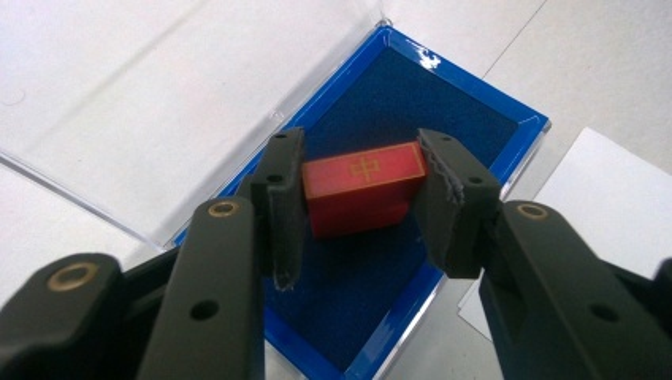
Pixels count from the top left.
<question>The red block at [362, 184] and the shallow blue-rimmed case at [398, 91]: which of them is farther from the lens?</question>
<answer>shallow blue-rimmed case</answer>
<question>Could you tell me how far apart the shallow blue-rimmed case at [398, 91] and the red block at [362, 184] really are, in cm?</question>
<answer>6.6</answer>
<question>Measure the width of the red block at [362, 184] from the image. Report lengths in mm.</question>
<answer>34</answer>
